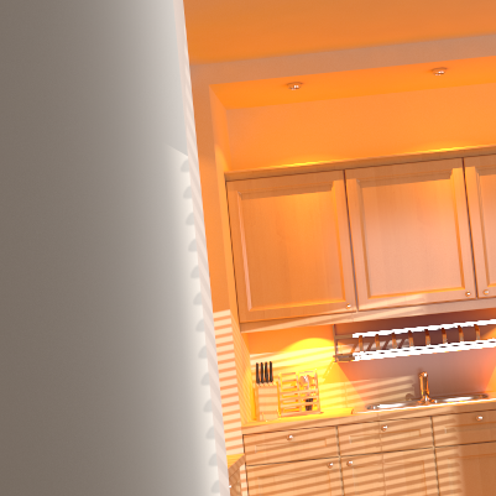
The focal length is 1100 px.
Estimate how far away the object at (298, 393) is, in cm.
562.8
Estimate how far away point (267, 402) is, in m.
5.43
